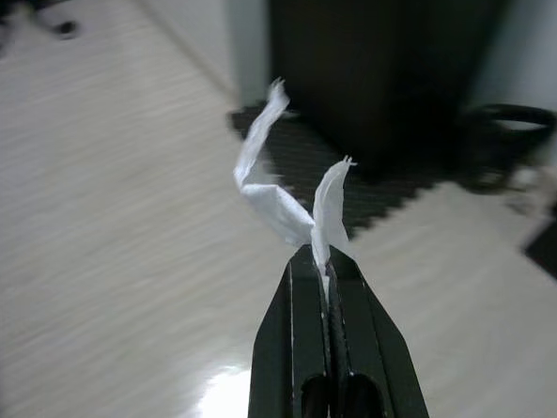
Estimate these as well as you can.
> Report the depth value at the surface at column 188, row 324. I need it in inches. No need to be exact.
I'd estimate 33 inches.
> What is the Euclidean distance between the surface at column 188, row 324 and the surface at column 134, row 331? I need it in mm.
Just about 120 millimetres.
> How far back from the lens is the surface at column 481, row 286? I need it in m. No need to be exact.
Roughly 0.85 metres.
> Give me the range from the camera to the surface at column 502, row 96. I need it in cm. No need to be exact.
Around 91 centimetres.
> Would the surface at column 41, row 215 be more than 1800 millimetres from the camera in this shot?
Nope.
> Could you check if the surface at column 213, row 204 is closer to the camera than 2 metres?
Yep.
